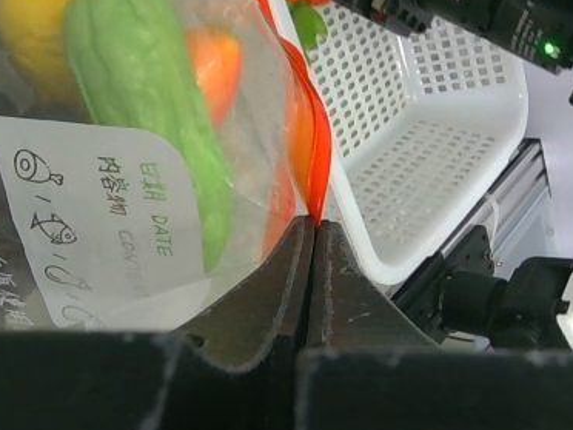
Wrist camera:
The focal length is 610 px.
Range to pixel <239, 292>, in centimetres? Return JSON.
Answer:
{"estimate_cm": 10}
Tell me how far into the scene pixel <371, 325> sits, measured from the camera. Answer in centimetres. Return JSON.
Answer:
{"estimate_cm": 8}
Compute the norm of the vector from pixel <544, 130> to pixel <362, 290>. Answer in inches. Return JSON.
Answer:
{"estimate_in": 30}
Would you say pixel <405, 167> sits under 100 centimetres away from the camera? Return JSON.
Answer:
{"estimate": true}
